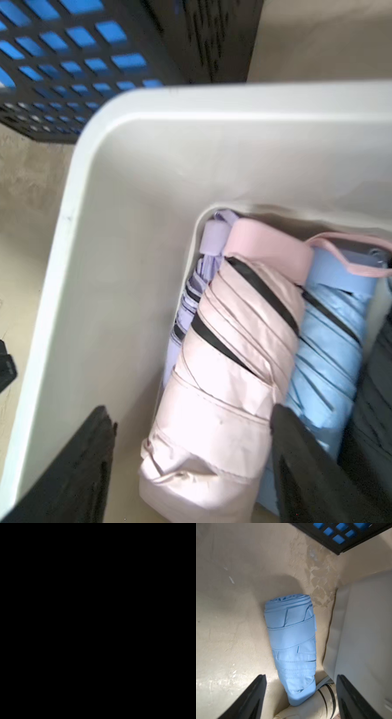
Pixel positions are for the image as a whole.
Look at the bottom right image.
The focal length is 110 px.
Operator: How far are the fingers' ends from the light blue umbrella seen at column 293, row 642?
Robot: 5.5 centimetres, roughly.
